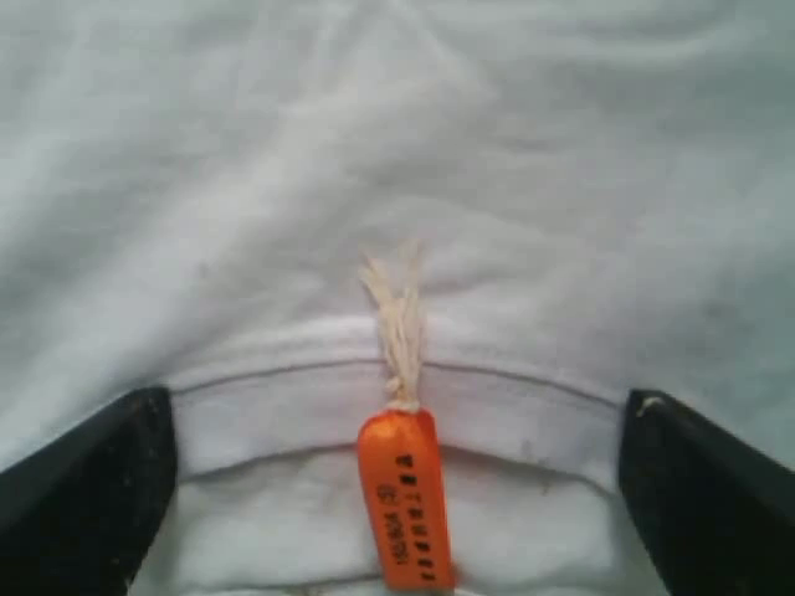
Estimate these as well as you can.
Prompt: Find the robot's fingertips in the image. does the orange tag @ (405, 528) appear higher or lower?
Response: lower

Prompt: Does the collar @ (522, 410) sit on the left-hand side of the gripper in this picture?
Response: no

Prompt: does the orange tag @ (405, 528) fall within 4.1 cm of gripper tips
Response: yes

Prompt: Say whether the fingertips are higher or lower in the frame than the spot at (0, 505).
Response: higher

